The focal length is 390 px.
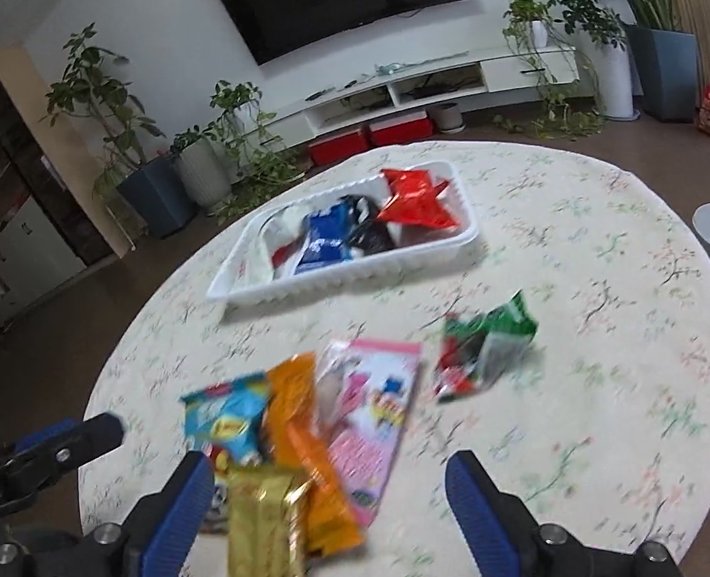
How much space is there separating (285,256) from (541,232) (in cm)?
27.6

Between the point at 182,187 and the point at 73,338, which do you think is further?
the point at 182,187

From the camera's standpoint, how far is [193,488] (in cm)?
8.3

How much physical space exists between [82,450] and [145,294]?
7.098 feet

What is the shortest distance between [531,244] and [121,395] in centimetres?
44.3

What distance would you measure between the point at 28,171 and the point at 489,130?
349.2 centimetres

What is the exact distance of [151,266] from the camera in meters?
2.305

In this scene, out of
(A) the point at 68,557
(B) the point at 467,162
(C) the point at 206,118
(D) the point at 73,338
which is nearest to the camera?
(A) the point at 68,557

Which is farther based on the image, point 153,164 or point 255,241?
point 153,164

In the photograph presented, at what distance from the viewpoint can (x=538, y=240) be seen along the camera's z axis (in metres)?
0.321

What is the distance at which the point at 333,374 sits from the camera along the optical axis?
0.256 metres

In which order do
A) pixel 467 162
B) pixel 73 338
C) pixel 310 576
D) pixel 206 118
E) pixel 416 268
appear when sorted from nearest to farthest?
pixel 310 576, pixel 416 268, pixel 467 162, pixel 73 338, pixel 206 118

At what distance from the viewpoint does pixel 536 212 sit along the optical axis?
0.356m

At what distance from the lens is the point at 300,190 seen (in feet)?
2.069

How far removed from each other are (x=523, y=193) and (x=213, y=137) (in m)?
2.270

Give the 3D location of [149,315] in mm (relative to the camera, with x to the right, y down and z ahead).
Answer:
(-283, 29, 484)

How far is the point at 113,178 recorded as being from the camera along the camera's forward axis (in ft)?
8.082

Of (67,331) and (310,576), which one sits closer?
(310,576)

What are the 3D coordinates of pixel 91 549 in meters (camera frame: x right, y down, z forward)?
(-0.053, 0.050, 0.051)

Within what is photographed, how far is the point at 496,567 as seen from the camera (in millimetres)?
63

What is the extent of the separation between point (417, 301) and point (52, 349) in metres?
2.833

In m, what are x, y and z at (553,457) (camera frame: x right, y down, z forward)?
(0.108, 0.085, 0.173)

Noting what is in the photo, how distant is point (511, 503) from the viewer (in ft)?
0.247
